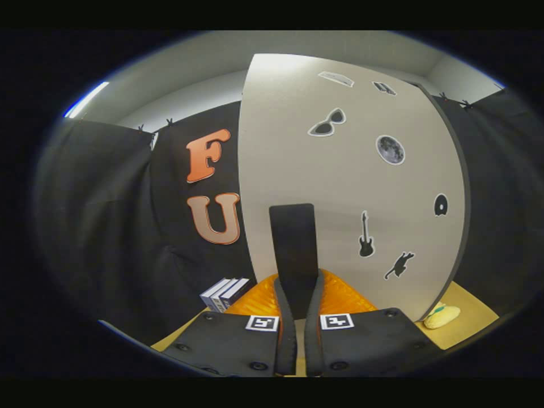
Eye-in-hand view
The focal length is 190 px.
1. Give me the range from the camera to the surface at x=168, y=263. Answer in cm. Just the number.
89.2
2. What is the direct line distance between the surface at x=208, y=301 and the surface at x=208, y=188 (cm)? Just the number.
56.4
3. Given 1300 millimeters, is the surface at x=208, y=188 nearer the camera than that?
yes
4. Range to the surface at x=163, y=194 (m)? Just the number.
0.920
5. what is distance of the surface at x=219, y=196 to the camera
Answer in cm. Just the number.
80.9
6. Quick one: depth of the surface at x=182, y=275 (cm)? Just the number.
92.3
